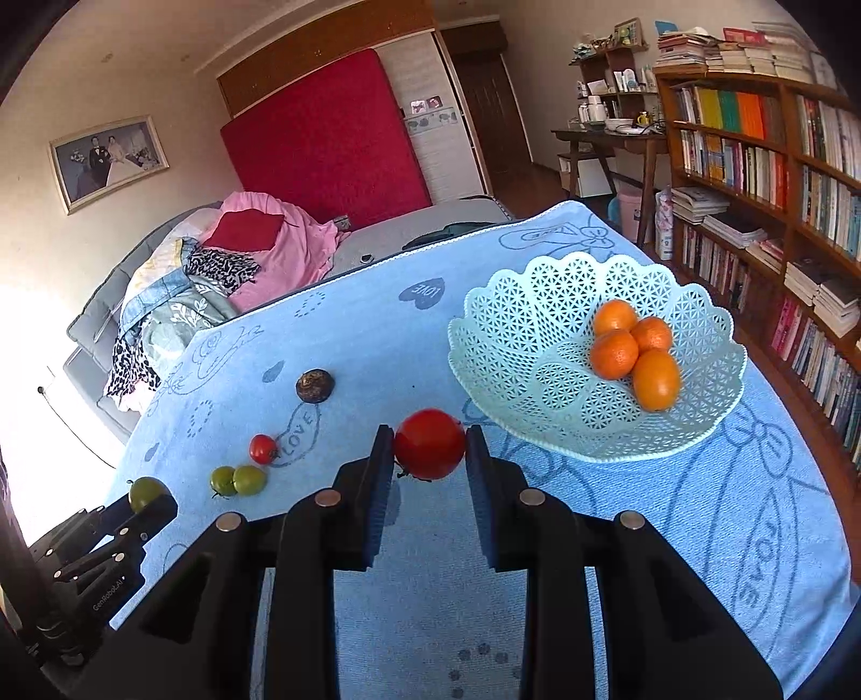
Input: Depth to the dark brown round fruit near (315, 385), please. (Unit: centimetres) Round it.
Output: 32 centimetres
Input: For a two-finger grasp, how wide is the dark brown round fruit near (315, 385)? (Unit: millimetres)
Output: 40 millimetres
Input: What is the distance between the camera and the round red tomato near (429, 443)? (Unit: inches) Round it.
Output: 5 inches
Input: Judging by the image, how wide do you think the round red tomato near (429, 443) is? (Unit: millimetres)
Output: 25 millimetres
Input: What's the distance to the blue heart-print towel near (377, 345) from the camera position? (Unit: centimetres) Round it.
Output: 37 centimetres
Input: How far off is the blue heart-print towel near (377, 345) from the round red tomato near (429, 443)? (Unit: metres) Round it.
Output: 0.26 metres
